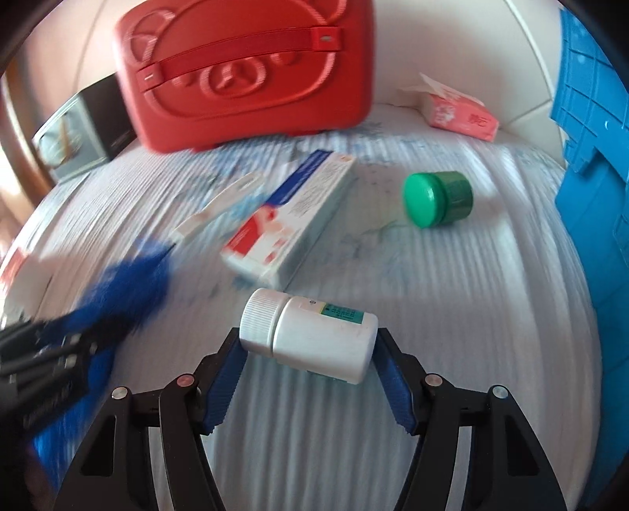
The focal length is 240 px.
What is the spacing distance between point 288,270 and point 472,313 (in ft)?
0.407

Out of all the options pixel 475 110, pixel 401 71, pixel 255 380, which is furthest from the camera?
pixel 401 71

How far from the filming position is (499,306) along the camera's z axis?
13.1 centimetres

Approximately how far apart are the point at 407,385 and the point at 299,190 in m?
0.144

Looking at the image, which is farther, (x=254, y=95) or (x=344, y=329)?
(x=254, y=95)

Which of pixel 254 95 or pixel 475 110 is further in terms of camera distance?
pixel 475 110

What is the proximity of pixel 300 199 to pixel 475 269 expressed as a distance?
0.139 m

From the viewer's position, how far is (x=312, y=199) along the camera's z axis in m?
0.165

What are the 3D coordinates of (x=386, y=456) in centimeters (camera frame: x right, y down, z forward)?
(4.0, 9.7, 9.2)

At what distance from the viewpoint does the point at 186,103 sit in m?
0.192

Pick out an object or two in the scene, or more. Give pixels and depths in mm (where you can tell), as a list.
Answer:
- red case [252, 75]: 179 mm
- green jar [436, 201]: 148 mm
- white pill bottle [315, 334]: 97 mm
- blue crate [594, 165]
- pink tissue box [456, 110]: 252 mm

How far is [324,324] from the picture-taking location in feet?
0.326

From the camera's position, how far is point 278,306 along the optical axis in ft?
0.345

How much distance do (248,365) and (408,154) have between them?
10.33 inches

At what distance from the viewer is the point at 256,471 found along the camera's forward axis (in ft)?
0.300

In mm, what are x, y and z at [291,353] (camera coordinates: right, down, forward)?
(-7, 36, 98)

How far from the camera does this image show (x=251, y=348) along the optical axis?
0.341 ft

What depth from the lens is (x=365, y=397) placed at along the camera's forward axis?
0.369 feet
